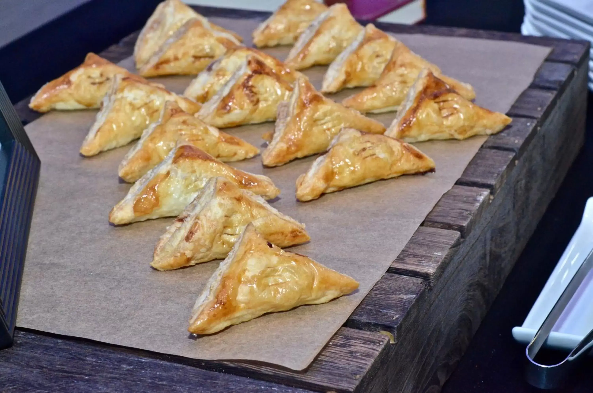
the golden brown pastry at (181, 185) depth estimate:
80.7 centimetres.
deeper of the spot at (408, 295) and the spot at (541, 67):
The spot at (541, 67).
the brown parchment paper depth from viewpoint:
77.8 centimetres.
